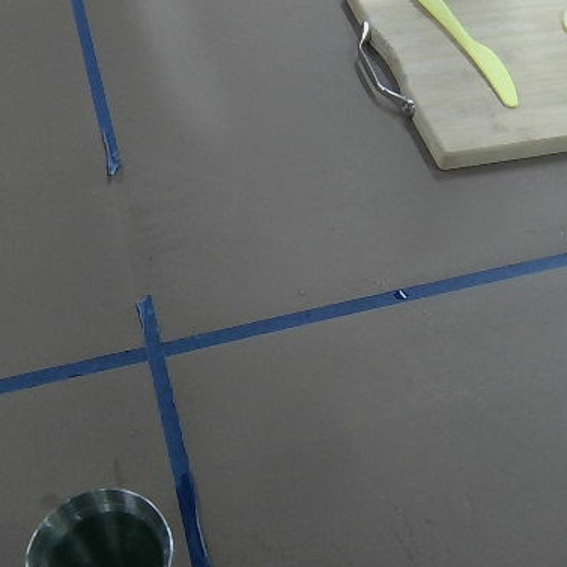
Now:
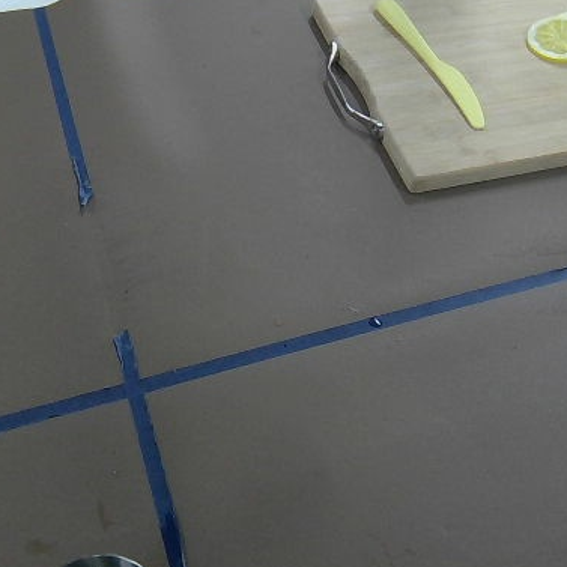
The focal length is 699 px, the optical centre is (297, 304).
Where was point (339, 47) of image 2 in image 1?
[370, 27]
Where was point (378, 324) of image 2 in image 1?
[403, 296]
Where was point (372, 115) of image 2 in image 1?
[402, 92]
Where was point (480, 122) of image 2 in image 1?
[513, 101]
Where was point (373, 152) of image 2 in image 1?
[403, 129]
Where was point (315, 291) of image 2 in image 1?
[340, 262]
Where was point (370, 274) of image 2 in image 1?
[397, 247]
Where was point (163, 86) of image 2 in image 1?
[193, 63]
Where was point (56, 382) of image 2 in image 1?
[77, 344]
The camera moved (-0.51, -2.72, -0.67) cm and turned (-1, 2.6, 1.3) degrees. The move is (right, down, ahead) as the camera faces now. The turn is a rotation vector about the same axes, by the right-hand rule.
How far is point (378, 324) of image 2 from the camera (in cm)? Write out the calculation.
Same point in image 1: (403, 296)
Lens distortion: small
Corrected for the turn = (403, 296) rotated by (1, -2.6, -1.3) degrees = (370, 282)
Disparity in y = 282 - 324 = -42 px
Pixels from centre = 282 - 304 = -22 px
Depth = (focal length × move down - pixels from centre × move ahead) / disparity = (699 × (-2.72) - (-22) × (-0.67)) / (-42) = (-1901.28 - 14.74) / (-42) = -1916.02 / (-42) = 45.6 cm
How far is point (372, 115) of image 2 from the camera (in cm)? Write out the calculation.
Same point in image 1: (402, 92)
Lens distortion: small
Corrected for the turn = (402, 92) rotated by (1, -2.6, -1.3) degrees = (365, 78)
Disparity in y = 78 - 115 = -37 px
Pixels from centre = 78 - 304 = -226 px
Depth = (focal length × move down - pixels from centre × move ahead) / disparity = (699 × (-2.72) - (-226) × (-0.67)) / (-37) = (-1901.28 - 151.42) / (-37) = -2052.7 / (-37) = 55.5 cm
